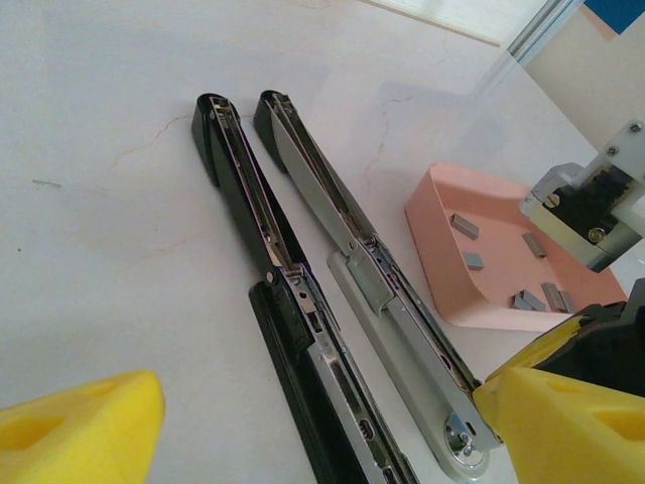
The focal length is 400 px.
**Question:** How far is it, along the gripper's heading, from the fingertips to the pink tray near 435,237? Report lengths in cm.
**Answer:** around 19.2 cm

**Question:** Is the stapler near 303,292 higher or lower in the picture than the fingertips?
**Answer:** higher

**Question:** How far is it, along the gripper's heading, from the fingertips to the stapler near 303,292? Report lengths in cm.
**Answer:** around 10.9 cm

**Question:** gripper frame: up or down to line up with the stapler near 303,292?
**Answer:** down

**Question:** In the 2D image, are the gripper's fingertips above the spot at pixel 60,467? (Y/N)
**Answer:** Y

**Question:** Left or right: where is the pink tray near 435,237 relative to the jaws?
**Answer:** right

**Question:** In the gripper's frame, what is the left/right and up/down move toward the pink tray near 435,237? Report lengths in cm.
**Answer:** 7.9 cm right and 5.0 cm down

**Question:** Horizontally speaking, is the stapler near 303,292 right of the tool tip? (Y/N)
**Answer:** N

